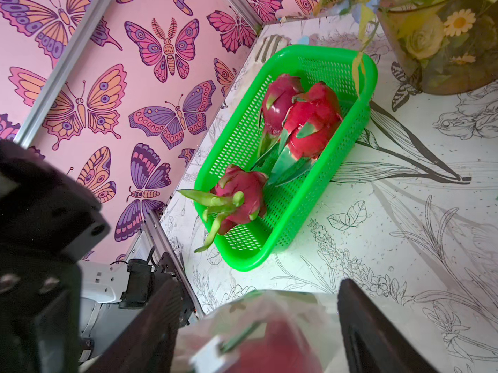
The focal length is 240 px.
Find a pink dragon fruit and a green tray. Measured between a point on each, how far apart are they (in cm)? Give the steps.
Pink dragon fruit: pixel (313, 119), depth: about 37.0 cm
Green tray: pixel (251, 241), depth: about 44.6 cm
Offset across the image: about 22.7 cm
Depth offset = 44.6 - 37.0 = 7.6 cm
Total distance = sqrt(offset across the image^2 + depth offset^2) = sqrt(22.7^2 + 7.6^2) = 23.9 cm
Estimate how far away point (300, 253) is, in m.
0.408
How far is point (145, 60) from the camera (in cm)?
70.0
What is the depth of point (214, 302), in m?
0.498
